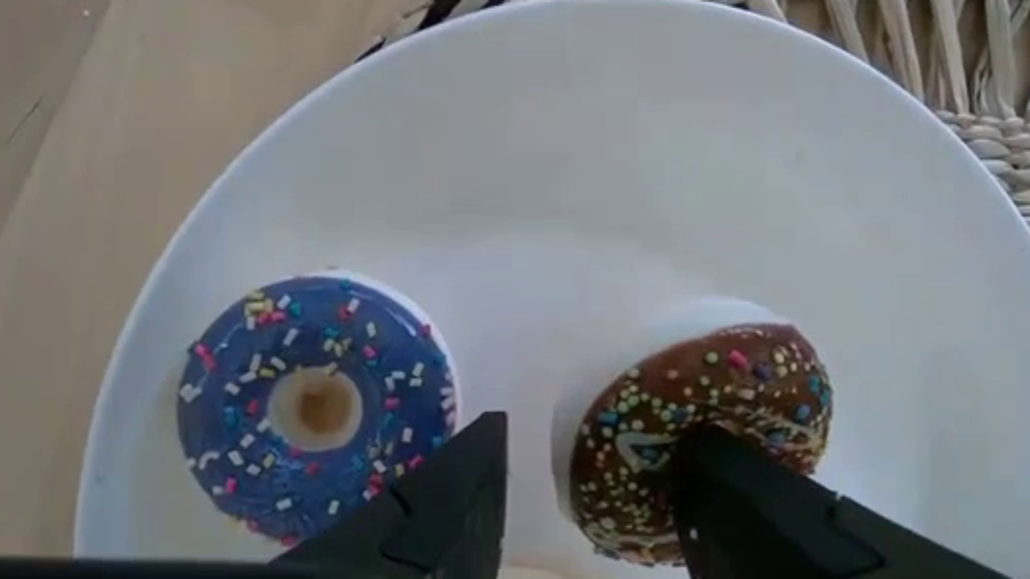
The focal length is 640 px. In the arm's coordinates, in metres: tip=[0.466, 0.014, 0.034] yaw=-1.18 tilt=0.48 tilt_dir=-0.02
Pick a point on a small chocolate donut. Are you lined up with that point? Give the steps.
Small chocolate donut: pixel (737, 381)
Spot straight below the gripper: (577, 443)
Offset right in the image ≈ 0.015 m
Offset up in the image ≈ 0.011 m
Image right, in the arm's axes = (cos(yaw), sin(yaw)) = (cos(-1.18), sin(-1.18)) = (0.381, -0.925)
Image up, in the arm's axes = (-sin(yaw), cos(yaw)) = (0.925, 0.381)
Move = offset right × image right + offset up × image up = 0.015 × (0.381, -0.925) + 0.011 × (0.925, 0.381) = (0.016, -0.010) m
Target = tip + move = (0.466, 0.014) + (0.016, -0.010) = (0.482, 0.004) m
Distance to move = √(0.016² + (-0.010)²) = 0.019 m
Lined up (within 0.02 m)? 0.019 < 0.02, so yes
